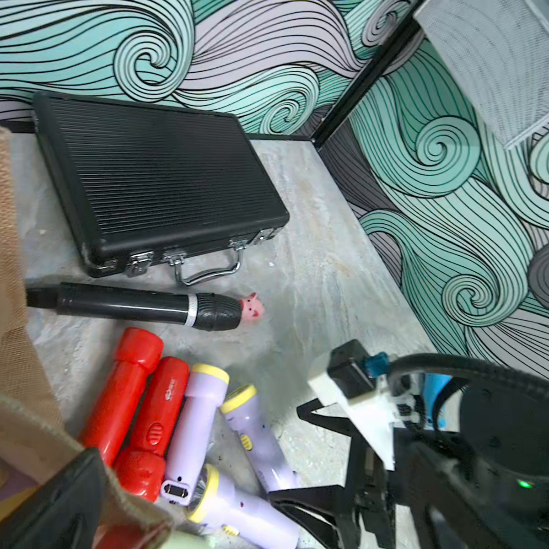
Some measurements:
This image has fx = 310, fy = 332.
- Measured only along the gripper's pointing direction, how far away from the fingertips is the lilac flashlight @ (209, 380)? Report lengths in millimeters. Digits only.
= 188
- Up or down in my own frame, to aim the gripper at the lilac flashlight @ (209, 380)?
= down
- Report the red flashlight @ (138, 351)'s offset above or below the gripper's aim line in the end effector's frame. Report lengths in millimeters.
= 111 down
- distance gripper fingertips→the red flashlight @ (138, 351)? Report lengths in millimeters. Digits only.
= 243
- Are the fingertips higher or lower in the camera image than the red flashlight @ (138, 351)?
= lower
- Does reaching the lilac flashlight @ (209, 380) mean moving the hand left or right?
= left
